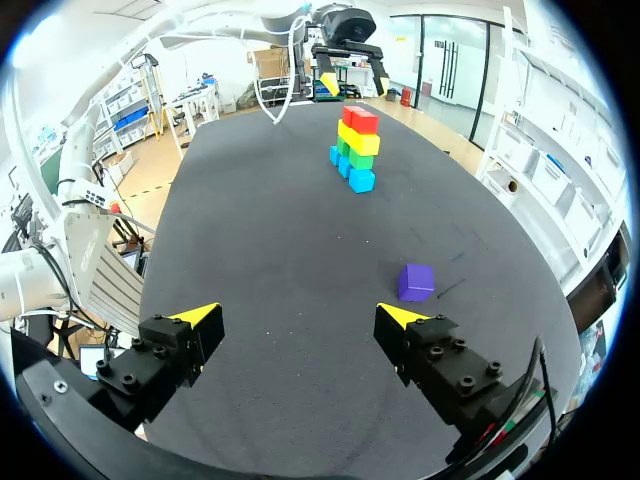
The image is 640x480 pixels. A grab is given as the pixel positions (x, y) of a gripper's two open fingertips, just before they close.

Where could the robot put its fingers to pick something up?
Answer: [[381, 295], [438, 277]]

